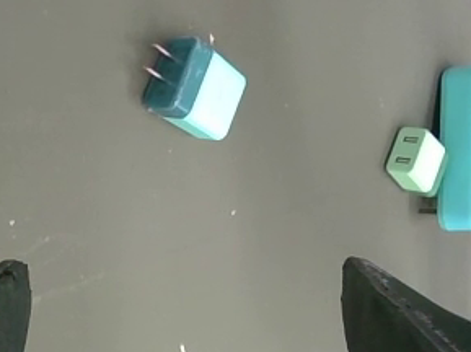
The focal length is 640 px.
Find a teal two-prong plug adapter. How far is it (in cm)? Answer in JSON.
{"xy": [196, 92], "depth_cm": 33.1}
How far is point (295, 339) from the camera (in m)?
0.460
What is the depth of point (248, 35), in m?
0.386
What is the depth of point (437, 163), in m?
0.502
